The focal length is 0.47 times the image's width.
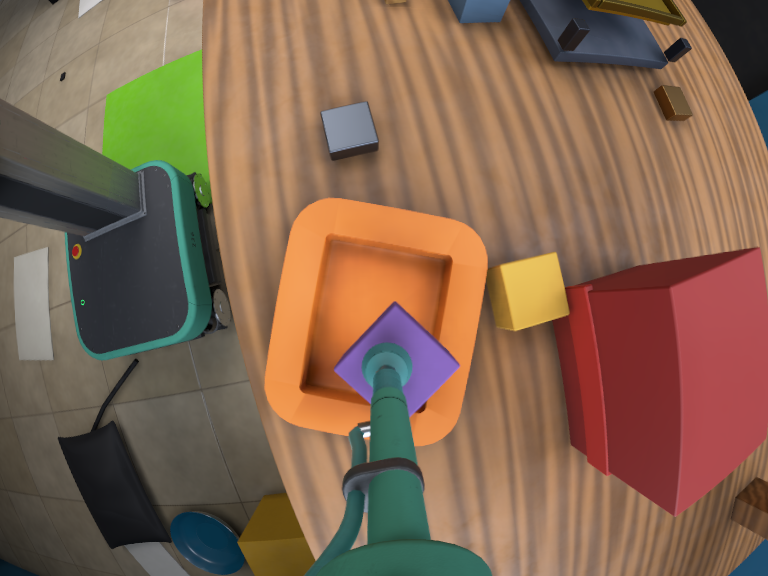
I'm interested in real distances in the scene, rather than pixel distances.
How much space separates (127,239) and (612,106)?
1154 mm

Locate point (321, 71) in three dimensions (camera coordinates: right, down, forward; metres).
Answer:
(-0.071, -0.248, 0.354)

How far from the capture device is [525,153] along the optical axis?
356 millimetres

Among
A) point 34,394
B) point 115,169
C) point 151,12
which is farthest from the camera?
point 151,12

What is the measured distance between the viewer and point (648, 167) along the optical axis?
36.3 cm

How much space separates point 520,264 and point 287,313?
0.690ft

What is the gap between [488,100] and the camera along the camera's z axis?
358 mm

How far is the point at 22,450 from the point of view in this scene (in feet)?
3.395

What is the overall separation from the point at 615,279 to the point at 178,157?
136.3 centimetres

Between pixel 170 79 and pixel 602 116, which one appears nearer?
pixel 602 116

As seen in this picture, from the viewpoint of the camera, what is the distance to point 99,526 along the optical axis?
0.925 metres

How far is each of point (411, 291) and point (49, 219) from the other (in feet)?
3.100

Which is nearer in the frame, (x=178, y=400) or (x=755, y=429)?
(x=755, y=429)

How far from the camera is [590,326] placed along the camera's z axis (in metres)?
0.272

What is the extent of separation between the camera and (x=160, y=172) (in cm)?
85.2

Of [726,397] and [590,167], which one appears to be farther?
[590,167]

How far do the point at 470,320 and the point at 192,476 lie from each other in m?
1.293

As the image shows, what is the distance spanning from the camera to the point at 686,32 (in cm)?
38.3

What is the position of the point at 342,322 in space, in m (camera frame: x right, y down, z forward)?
(-0.040, 0.033, 0.340)

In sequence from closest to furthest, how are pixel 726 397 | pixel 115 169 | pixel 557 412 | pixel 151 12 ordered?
pixel 726 397
pixel 557 412
pixel 115 169
pixel 151 12

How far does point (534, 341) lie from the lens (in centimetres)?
34.8

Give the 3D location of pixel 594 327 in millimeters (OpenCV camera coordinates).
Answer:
(180, 34, 269)

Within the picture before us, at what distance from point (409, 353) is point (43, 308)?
5.705ft
